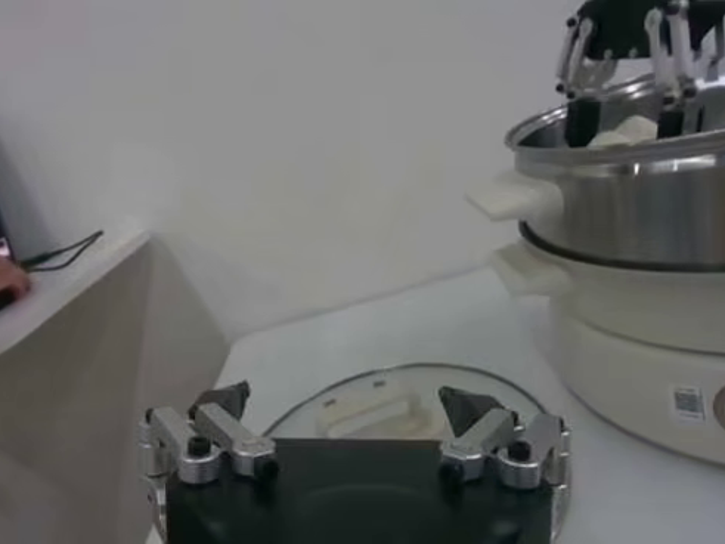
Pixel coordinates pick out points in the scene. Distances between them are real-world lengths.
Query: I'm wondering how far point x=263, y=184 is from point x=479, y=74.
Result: 315 mm
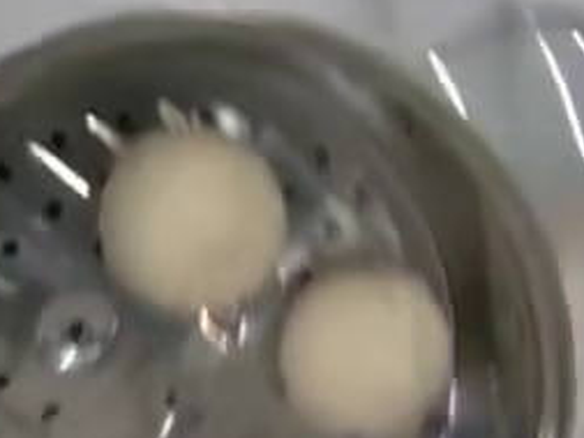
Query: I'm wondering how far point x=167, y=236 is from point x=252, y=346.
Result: 83 mm
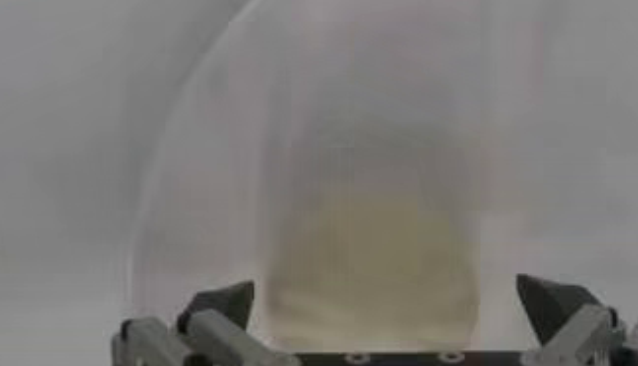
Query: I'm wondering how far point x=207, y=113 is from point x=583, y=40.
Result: 140 mm
